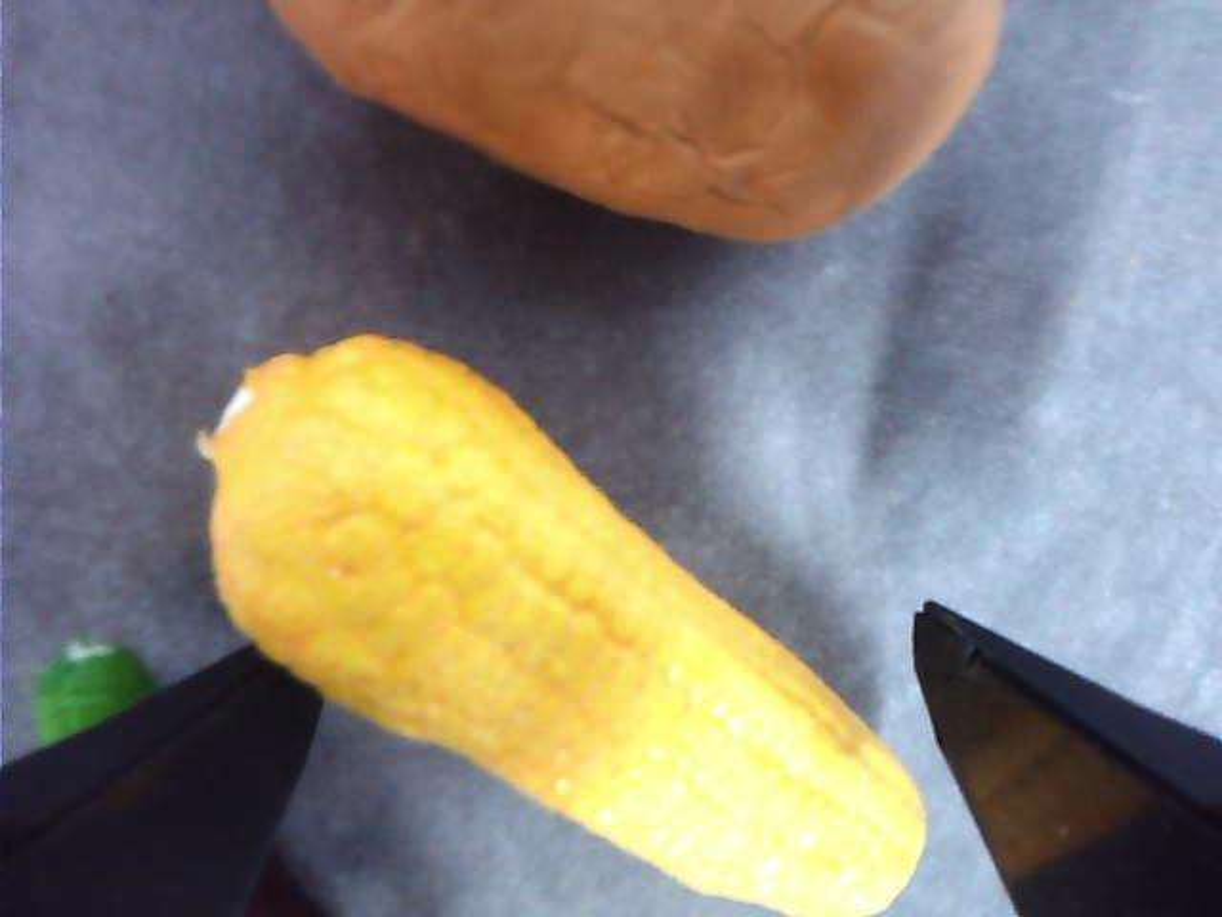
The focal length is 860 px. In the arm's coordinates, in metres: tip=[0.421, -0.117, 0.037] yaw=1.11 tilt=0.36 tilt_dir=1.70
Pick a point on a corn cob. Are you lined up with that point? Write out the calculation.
Corn cob: at (537, 633)
Going straight down, the gripper lands at: (625, 635)
Offset right in the picture ~ -0.016 m
Offset up in the picture ~ 0.008 m
Picture right, in the arm's axes = (cos(yaw), sin(yaw)) = (cos(1.11), sin(1.11)) = (0.445, 0.896)
Picture up, in the arm's axes = (-sin(yaw), cos(yaw)) = (-0.896, 0.445)
Move = offset right * picture right + offset up * picture up = -0.016 * (0.445, 0.896) + 0.008 * (-0.896, 0.445) = (-0.014, -0.011) m
Target = tip + move = (0.421, -0.117) + (-0.014, -0.011) = (0.407, -0.128) m
Length of the move = sqrt((-0.014)**2 + (-0.011)**2) = 0.018 m
Lined up (within 0.02 m)? 0.018 < 0.02, so yes
